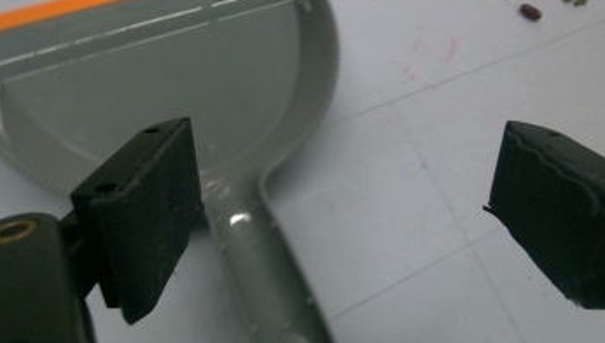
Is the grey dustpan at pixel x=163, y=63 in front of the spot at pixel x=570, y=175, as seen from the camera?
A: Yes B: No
B
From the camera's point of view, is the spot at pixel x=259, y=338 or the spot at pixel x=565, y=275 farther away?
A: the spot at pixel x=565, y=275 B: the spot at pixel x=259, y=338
B
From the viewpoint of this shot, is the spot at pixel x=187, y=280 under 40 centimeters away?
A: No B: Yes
B
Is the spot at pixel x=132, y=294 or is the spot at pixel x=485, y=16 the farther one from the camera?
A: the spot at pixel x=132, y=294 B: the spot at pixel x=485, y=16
B
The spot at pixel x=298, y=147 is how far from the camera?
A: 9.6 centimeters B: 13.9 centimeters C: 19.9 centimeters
C
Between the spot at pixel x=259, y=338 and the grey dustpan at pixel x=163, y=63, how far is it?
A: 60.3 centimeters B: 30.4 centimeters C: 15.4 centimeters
C
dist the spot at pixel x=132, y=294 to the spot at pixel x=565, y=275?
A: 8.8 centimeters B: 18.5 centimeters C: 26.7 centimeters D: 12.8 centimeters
A
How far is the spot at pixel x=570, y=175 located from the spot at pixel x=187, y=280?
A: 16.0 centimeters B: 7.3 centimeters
A
